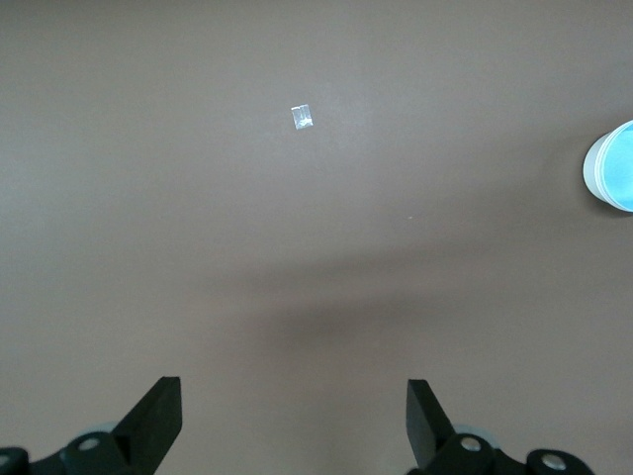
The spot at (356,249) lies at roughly 56 cm from the camera.
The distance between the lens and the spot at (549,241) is 55 cm.
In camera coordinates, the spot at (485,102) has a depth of 52 cm.
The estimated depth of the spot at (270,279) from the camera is 57 cm.
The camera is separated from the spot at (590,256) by 55 cm.
